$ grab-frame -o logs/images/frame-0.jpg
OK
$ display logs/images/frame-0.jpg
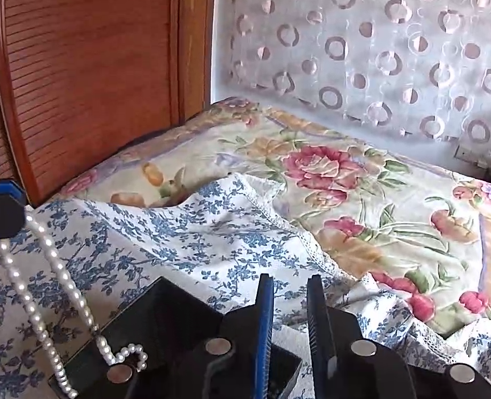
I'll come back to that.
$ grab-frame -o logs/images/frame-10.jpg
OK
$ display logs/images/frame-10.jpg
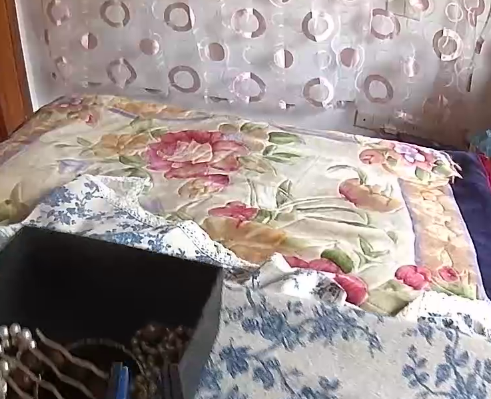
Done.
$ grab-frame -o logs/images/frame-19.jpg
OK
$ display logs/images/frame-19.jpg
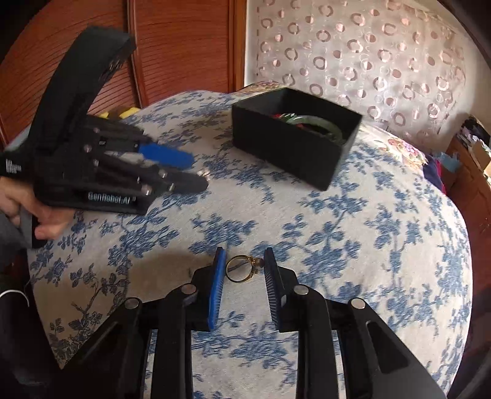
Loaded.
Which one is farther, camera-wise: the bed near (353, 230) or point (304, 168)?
point (304, 168)

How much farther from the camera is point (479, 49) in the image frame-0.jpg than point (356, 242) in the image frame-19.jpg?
1.096 metres

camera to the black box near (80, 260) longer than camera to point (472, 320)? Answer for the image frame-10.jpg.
no

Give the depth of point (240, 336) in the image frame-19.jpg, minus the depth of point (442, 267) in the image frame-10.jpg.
-0.675 metres

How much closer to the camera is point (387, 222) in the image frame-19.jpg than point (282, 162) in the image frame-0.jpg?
0.920 metres

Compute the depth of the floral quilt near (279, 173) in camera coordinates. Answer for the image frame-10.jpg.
around 1.043 metres

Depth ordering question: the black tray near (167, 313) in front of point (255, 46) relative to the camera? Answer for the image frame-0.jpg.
yes

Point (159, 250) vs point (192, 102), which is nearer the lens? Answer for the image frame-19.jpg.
point (159, 250)

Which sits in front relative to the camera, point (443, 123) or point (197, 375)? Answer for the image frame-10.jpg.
point (197, 375)

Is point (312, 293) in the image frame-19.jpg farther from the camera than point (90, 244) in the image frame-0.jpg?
no

